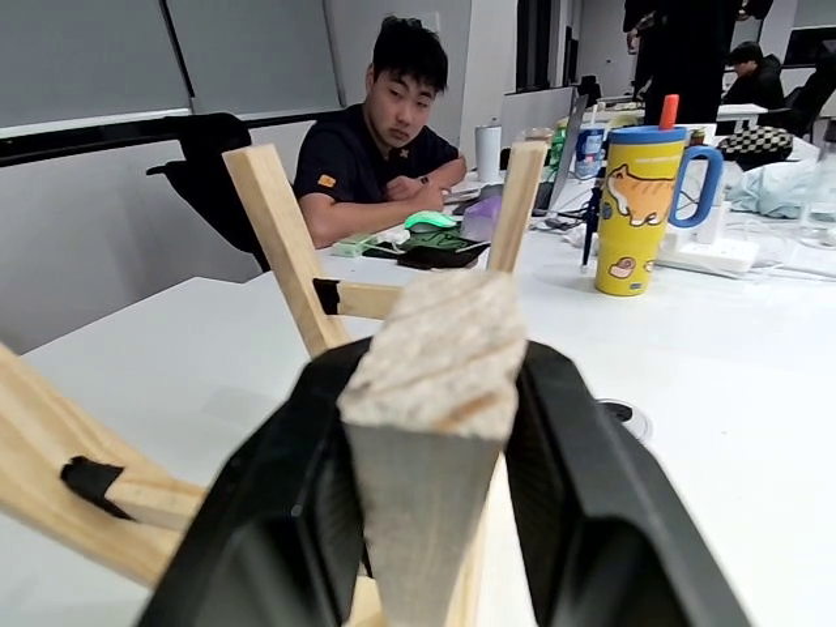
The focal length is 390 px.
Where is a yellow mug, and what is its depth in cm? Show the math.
Pixel: (648, 157)
Opposite edges: (647, 286), (669, 131)
Apparent span = sqrt((669 - 647)^2 + (286 - 131)^2) = 157 px
Real span: about 19.6 cm
Depth = focal length * real span / apparent span = 390 * 19.6 / 157 = 48.7 cm
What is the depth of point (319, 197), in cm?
86.2
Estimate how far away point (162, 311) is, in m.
0.634
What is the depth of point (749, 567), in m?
0.236
